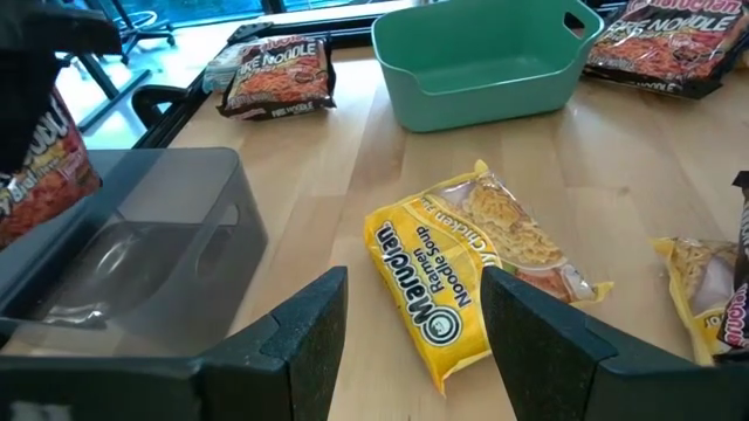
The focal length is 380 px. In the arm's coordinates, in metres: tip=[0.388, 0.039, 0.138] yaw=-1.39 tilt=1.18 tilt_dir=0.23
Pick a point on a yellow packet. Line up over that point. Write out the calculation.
Yellow packet: at (700, 261)
Where the gripper would land: below the picture
Error right in the picture: about 0.167 m
Error up in the picture: about 0.075 m
Picture right, in the arm's axes = (cos(yaw), sin(yaw)) = (cos(-1.39), sin(-1.39)) = (0.180, -0.984)
Picture up, in the arm's axes = (-sin(yaw), cos(yaw)) = (0.984, 0.180)
Move = error right * picture right + error up * picture up = 0.167 * (0.180, -0.984) + 0.075 * (0.984, 0.180) = (0.104, -0.151) m
Target = tip + move = (0.388, 0.039) + (0.104, -0.151) = (0.492, -0.112) m
Distance to move = sqrt(0.104^2 + (-0.151)^2) = 0.183 m
Lined up before moving (within 0.02 m)? 0.183 >= 0.02, so no
